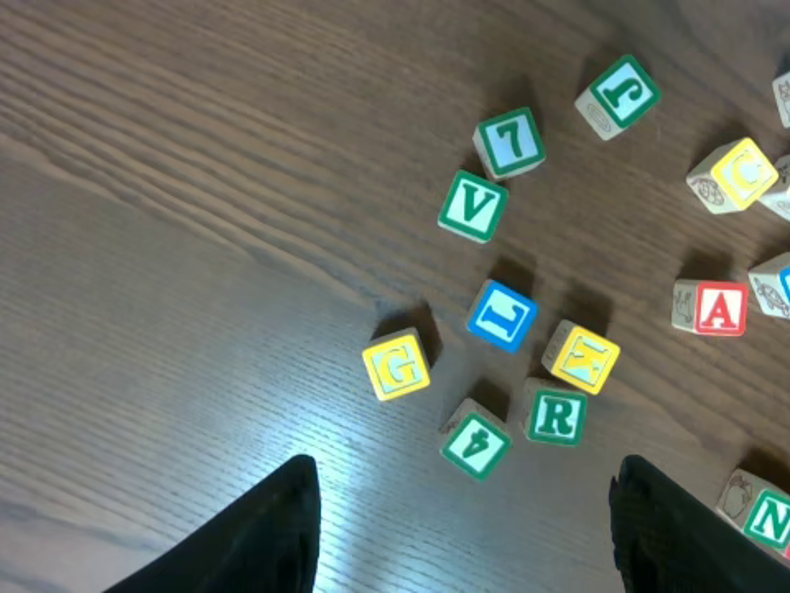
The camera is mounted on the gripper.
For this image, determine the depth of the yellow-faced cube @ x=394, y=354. 29.0 cm.
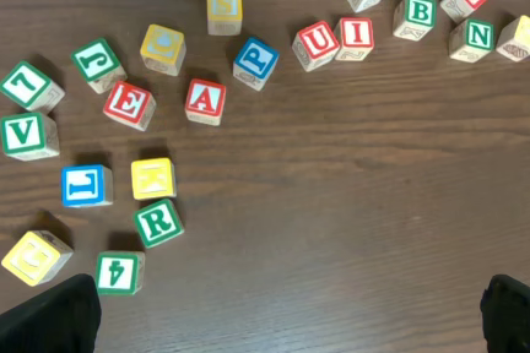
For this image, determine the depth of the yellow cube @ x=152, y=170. 31.8 cm.
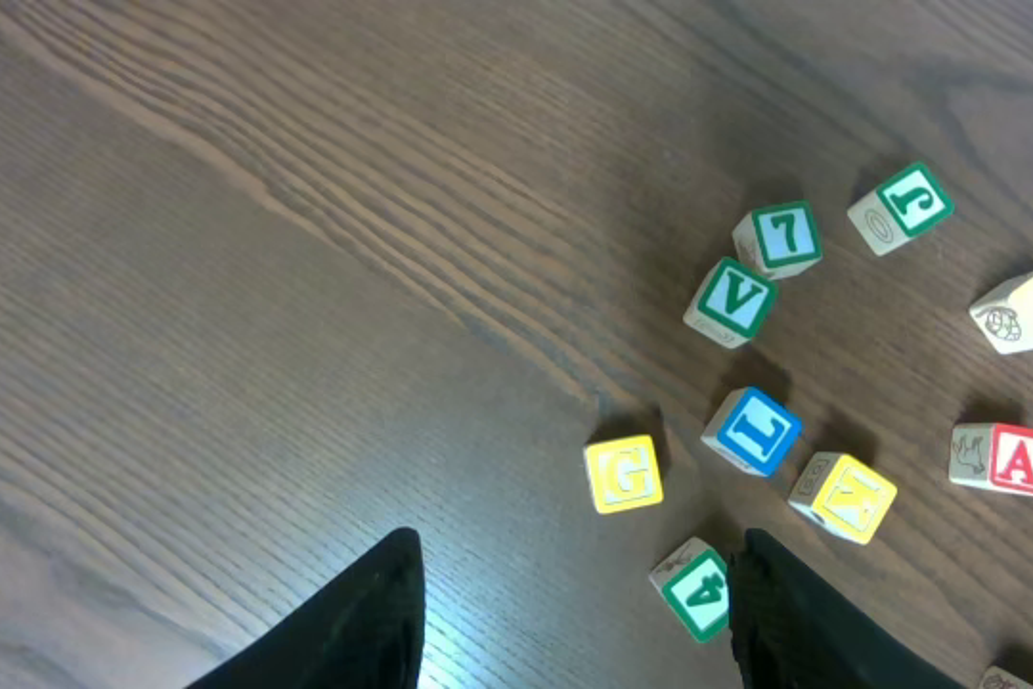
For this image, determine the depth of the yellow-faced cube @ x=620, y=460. 27.6 cm.
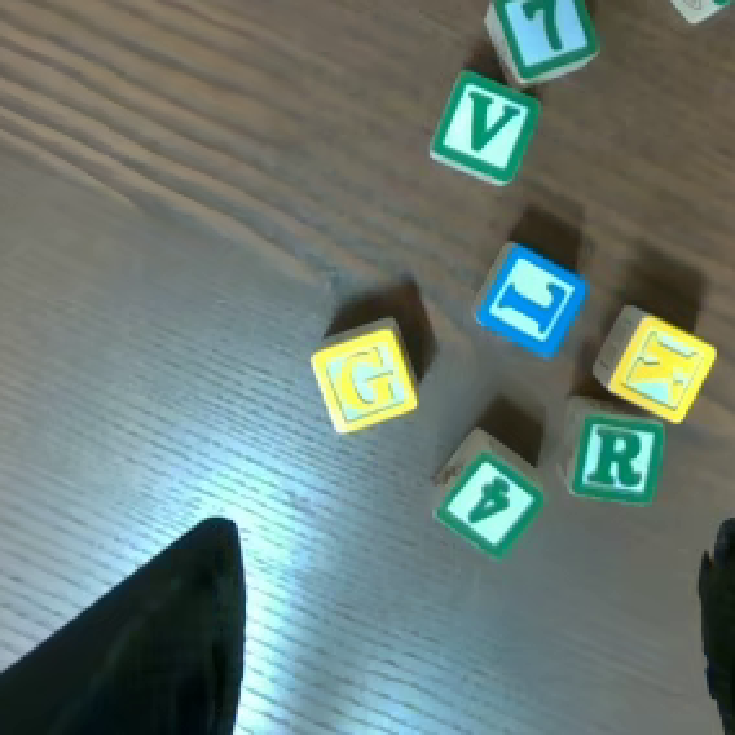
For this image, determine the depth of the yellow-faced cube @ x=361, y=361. 28.9 cm.
